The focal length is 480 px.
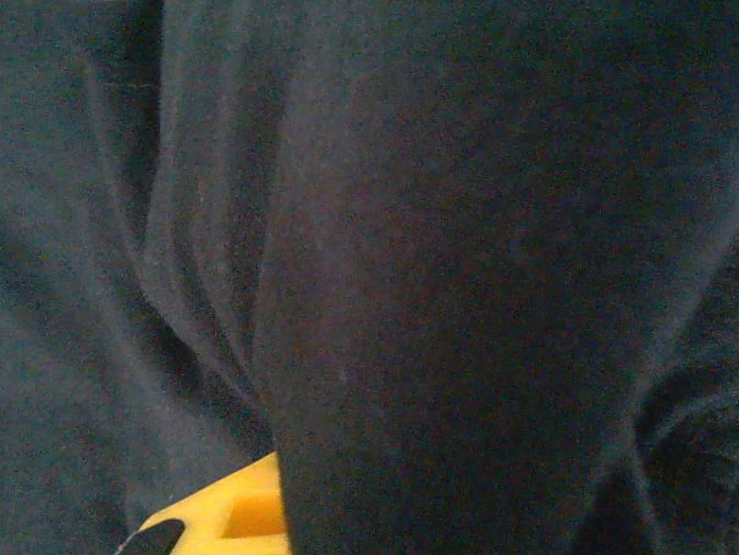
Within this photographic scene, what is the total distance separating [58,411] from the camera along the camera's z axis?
0.609 ft

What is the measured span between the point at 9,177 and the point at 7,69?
42mm

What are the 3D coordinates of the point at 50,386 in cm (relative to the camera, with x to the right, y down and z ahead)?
(-12.6, 4.3, 18.5)

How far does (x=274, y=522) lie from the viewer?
0.220ft

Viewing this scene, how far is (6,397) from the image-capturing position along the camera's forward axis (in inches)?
7.18

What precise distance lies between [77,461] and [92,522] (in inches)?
0.99

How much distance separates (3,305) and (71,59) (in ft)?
0.322

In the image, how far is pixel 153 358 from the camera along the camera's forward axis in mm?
169

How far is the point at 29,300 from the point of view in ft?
0.606

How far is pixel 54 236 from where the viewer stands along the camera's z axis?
7.18 inches

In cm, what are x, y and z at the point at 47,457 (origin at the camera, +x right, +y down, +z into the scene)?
(-12.9, 7.2, 18.7)

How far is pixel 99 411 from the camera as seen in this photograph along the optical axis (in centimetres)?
18.4

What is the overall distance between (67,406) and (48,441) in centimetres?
1.7

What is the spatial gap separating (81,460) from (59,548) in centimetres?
3.7

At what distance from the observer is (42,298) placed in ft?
0.605

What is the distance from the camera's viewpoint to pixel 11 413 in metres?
0.183

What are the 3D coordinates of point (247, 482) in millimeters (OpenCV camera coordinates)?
(-19, 31, 73)
